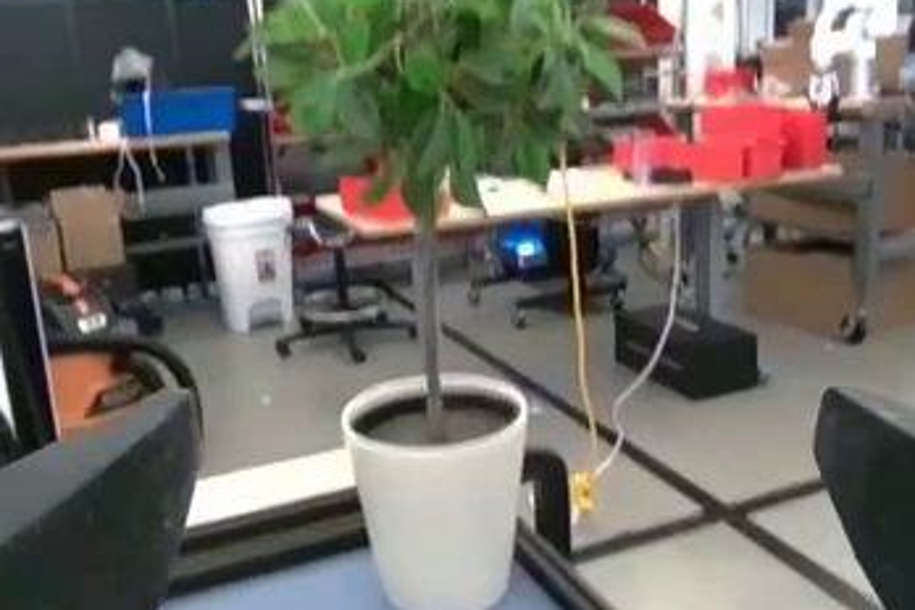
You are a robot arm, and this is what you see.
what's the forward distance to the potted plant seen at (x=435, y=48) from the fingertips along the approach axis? 40.1cm.
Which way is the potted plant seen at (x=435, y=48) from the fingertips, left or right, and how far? Left 0.6cm.
